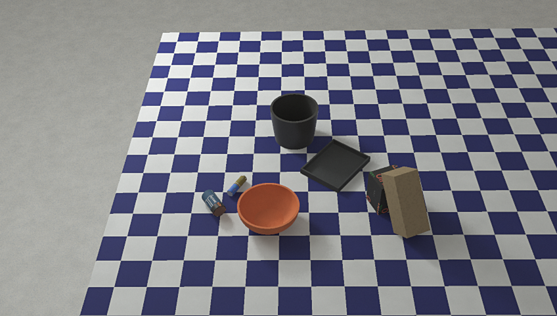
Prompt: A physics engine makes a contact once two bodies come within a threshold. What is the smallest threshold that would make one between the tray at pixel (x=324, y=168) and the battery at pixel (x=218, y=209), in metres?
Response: 0.17

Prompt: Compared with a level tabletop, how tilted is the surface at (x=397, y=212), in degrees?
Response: 90

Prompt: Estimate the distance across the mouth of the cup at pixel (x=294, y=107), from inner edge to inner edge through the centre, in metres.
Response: 0.09

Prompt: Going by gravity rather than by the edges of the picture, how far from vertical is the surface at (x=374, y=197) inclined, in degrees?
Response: 0

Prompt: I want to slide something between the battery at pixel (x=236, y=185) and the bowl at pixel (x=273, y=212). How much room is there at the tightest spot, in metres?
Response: 0.04

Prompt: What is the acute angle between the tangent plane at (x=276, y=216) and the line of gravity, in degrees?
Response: 90

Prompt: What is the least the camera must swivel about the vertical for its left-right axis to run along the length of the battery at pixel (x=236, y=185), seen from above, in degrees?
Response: 59

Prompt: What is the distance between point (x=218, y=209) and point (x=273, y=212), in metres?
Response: 0.10

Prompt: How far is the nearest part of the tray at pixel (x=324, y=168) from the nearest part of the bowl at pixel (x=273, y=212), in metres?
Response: 0.08

